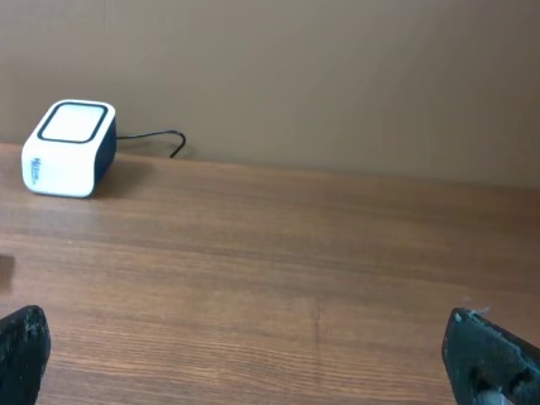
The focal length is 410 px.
Prompt: What's the sideways correction so the jaws line up with the white barcode scanner?
Response: Approximately 0.214 meters left.

Prompt: What is the remaining forward travel for the fingers to reach the white barcode scanner?
Response: 0.382 meters along the approach axis.

